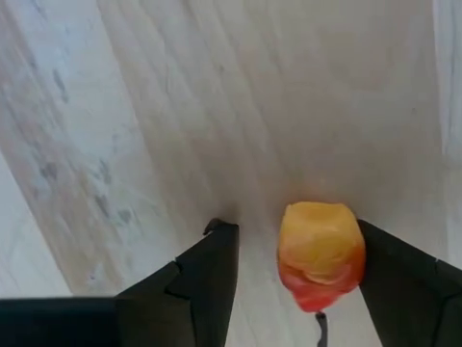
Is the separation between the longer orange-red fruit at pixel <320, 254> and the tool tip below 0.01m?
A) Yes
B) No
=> B)
